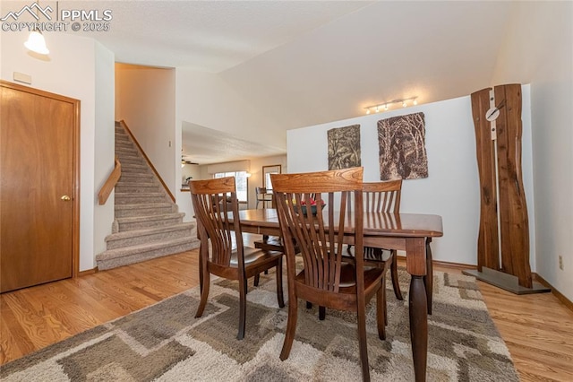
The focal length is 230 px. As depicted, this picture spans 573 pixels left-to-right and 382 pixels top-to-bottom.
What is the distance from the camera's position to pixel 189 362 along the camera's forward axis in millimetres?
1224

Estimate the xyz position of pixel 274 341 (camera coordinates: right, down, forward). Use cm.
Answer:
(-7, 90, 139)

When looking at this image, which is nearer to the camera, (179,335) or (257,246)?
(179,335)

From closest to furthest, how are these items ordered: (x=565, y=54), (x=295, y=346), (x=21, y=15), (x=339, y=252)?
(x=339, y=252), (x=295, y=346), (x=565, y=54), (x=21, y=15)

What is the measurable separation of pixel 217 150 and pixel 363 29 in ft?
17.2

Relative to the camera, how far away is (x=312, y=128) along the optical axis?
375cm

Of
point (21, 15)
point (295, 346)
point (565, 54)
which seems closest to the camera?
point (295, 346)

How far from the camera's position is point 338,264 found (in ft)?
3.62

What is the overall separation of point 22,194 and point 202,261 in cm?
214

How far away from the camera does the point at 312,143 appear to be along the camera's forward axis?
3.74 meters

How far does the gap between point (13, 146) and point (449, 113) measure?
4592mm

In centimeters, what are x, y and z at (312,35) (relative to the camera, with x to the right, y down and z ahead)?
(40, -246, 367)

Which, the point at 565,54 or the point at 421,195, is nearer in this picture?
the point at 565,54

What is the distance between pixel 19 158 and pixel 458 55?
5755 mm

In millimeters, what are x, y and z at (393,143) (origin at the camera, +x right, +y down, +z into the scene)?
(1387, -621, 3012)

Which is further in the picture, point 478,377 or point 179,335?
point 179,335

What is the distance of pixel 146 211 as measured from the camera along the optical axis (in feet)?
13.0

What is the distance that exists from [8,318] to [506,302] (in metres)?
3.77

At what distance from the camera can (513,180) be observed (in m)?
2.11

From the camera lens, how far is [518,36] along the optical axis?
261 cm

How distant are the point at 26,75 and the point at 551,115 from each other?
4.84 metres

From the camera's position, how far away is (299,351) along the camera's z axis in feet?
4.27

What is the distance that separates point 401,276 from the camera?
2436 millimetres
